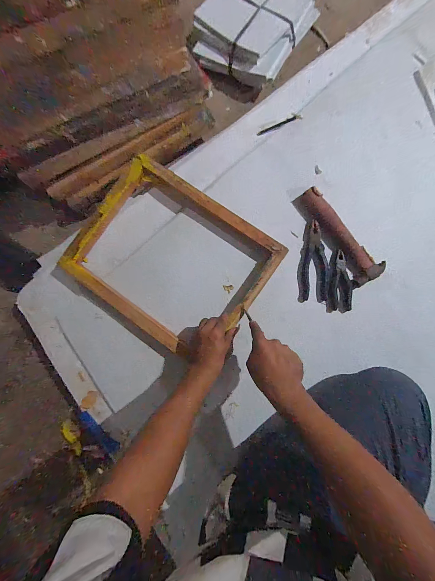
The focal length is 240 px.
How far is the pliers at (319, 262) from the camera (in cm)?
58.8
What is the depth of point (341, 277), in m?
0.57
